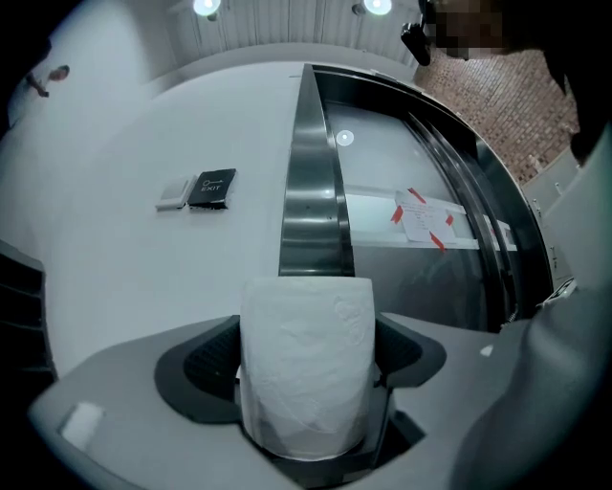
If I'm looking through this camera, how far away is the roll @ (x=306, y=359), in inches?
2.3 inches
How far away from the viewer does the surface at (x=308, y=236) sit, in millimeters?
177 millimeters
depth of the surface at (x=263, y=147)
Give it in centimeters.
30.0 centimeters
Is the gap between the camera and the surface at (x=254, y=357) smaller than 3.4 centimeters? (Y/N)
N
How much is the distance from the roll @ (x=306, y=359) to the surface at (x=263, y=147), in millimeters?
388 millimeters
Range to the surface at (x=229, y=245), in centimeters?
21.5 centimeters
